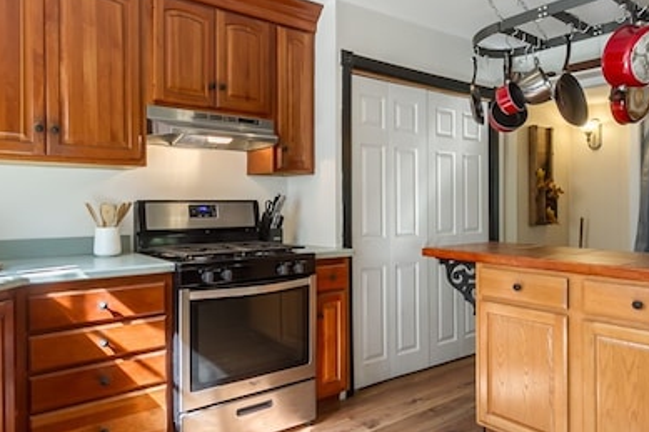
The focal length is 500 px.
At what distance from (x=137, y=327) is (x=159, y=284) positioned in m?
0.21

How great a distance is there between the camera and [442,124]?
12.3 feet

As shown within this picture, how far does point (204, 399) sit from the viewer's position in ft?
7.48

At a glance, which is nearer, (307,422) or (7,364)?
(7,364)

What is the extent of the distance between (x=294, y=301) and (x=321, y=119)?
45.7 inches

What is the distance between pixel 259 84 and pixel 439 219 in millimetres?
1704

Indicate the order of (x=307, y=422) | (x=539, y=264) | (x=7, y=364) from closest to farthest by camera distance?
1. (x=7, y=364)
2. (x=539, y=264)
3. (x=307, y=422)

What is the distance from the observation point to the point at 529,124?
15.3ft

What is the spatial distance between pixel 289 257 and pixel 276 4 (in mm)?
1482

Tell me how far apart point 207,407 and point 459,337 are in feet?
7.50

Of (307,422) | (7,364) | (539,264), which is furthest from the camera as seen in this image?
(307,422)

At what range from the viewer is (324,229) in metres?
3.11

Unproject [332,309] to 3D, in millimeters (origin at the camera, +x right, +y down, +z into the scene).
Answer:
(38, 543, 2921)

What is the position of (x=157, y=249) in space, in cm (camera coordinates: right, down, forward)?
(-91, 18, 261)

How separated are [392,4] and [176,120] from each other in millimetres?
1615

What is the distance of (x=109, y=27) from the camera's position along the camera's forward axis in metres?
2.26

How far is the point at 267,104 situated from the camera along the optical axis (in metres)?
2.88

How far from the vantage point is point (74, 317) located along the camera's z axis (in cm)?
195

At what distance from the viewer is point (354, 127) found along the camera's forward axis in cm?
317

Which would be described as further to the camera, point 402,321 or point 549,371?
point 402,321

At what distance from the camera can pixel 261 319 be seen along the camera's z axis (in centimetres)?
249

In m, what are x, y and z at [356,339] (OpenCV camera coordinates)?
(0.19, 0.78, 3.19)

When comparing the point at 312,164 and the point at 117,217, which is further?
the point at 312,164
